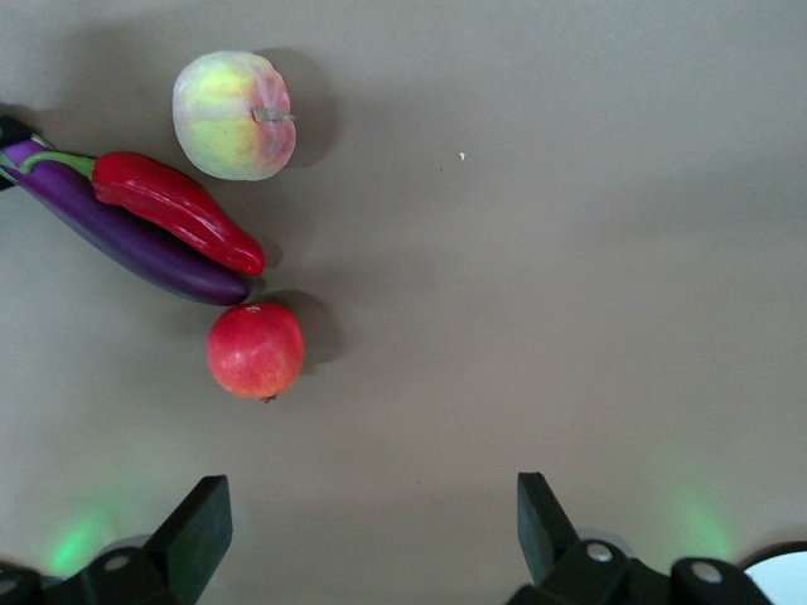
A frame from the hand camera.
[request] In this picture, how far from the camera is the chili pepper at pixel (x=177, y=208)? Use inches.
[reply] 13.8 inches
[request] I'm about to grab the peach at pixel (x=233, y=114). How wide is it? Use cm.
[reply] 7.3 centimeters
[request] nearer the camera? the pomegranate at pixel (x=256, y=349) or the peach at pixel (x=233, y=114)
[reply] the peach
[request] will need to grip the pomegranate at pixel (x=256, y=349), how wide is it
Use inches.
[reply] 3.0 inches
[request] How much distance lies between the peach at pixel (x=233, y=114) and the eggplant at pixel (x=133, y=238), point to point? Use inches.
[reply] 5.3 inches
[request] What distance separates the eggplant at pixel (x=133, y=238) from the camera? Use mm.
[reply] 348 millimeters
